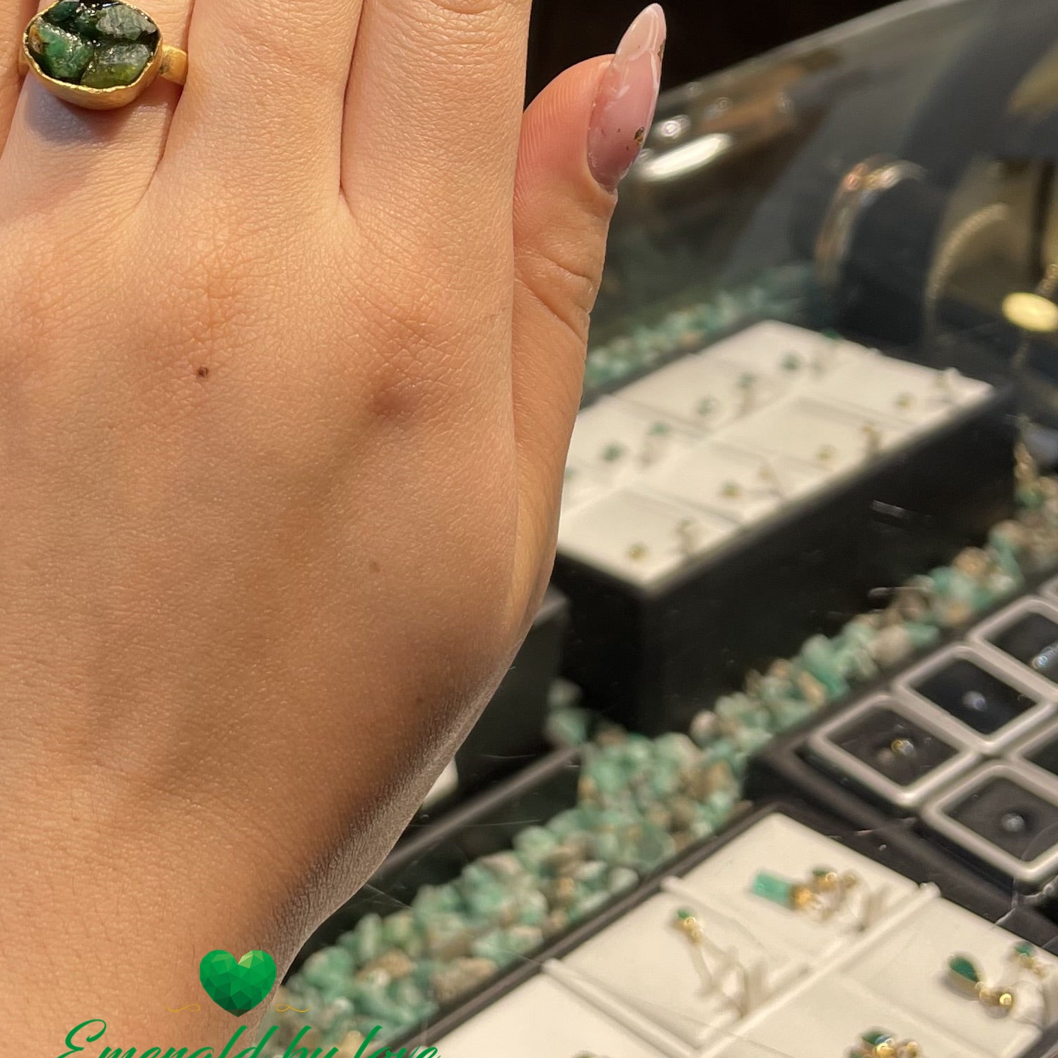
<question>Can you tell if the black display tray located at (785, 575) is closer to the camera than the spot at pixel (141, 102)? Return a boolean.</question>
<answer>false</answer>
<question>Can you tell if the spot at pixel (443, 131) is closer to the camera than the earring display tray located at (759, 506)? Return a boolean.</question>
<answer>true</answer>
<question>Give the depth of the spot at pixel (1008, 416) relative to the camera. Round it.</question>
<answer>91 cm</answer>
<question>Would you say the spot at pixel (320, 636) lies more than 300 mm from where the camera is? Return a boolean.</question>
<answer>true</answer>
